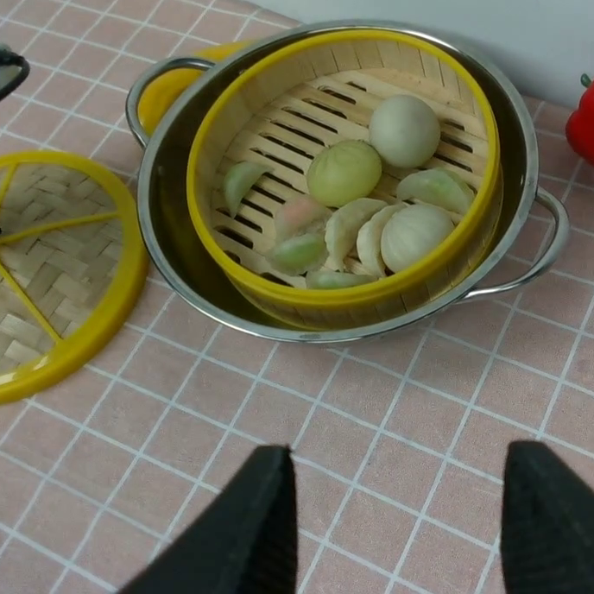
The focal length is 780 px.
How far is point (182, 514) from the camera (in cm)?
50.8
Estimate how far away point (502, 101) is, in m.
0.554
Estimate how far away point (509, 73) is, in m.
0.648
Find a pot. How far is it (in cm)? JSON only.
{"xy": [198, 280], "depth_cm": 53.2}
